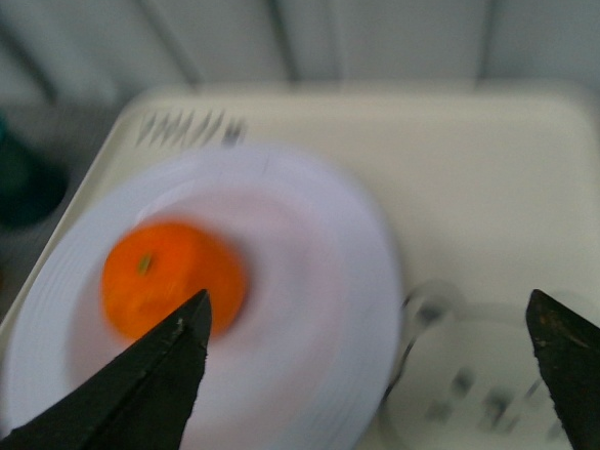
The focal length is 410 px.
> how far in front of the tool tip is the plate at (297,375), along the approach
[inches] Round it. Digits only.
3
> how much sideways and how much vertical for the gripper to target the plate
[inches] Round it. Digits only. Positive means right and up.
-1, -5
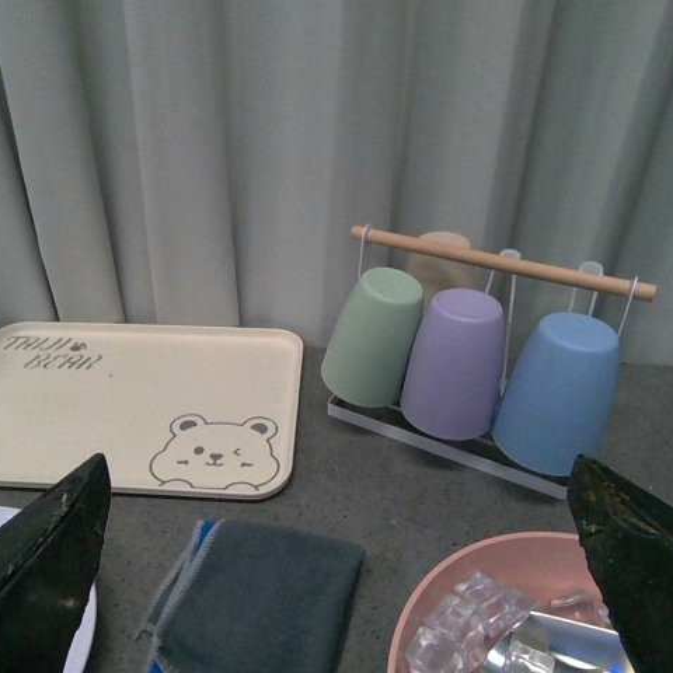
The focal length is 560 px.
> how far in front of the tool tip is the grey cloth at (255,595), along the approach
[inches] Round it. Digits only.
6
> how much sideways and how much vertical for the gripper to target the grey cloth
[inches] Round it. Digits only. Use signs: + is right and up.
-1, -10
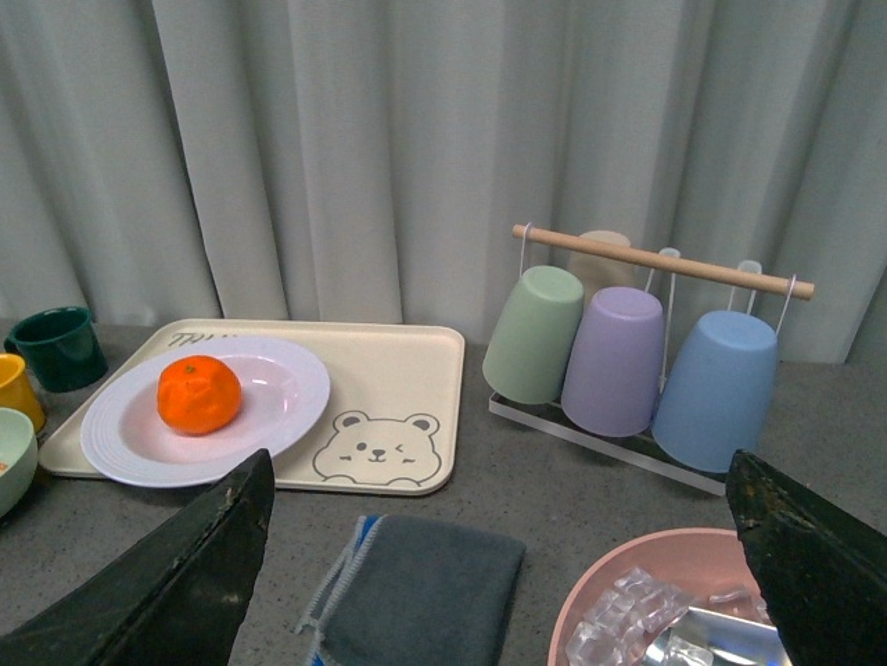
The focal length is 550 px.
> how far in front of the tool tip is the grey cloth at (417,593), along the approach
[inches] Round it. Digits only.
6
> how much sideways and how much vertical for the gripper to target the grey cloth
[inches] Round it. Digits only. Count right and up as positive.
-1, -10
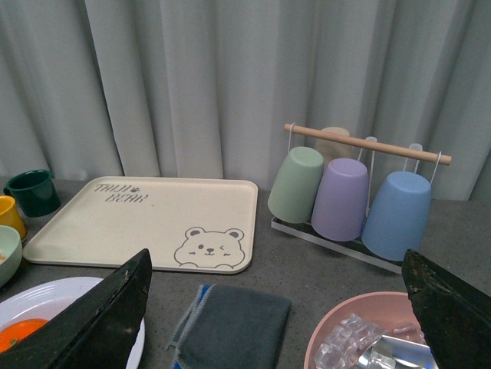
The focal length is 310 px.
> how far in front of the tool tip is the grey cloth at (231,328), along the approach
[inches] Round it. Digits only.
6
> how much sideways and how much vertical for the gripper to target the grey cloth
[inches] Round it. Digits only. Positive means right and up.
-1, -10
